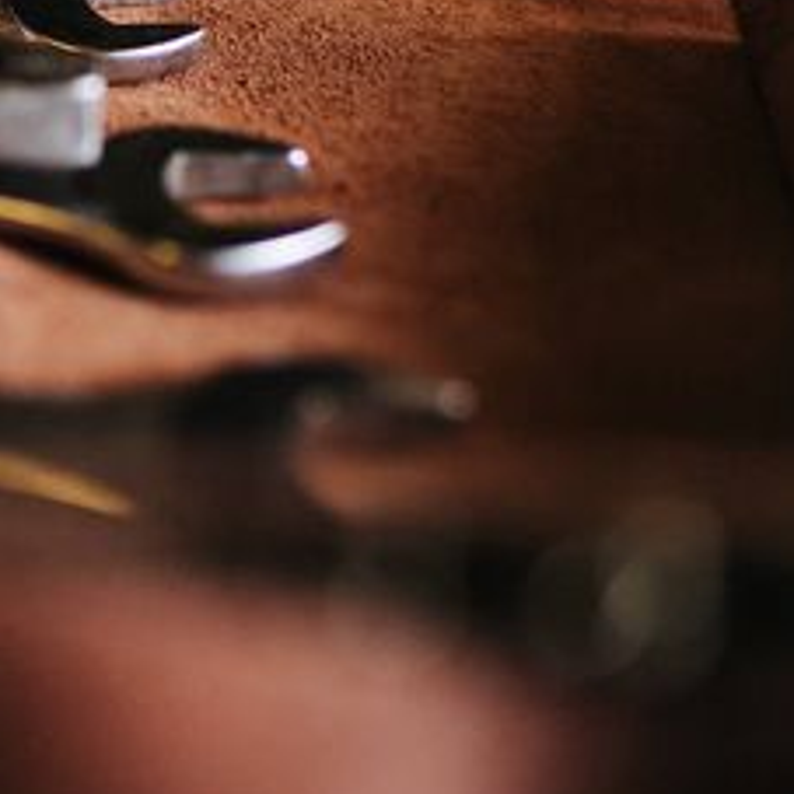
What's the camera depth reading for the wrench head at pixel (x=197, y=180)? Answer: It's roughly 42.2 centimetres from the lens.
